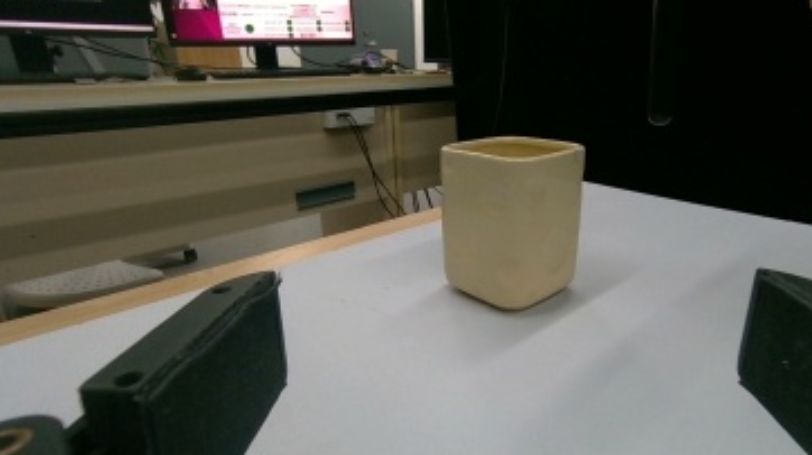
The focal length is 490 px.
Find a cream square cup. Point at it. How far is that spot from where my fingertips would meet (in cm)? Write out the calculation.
Where the fingertips would meet: at (499, 292), depth ~ 11.4 cm
Cream square cup: at (512, 175), depth ~ 30.2 cm
Ahead = object depth - fingertip depth = 30.2 - 11.4 = 18.8 cm
Right of the fingertips ~ 2.4 cm
Down from the fingertips ~ -6.0 cm
Distance = sqrt(ahead**2 + right**2 + down**2) = sqrt(18.8**2 + 2.4**2 + (-6.0)**2) = 19.9 cm
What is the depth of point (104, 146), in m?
1.161
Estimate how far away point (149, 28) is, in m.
1.455
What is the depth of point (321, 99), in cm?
124.0
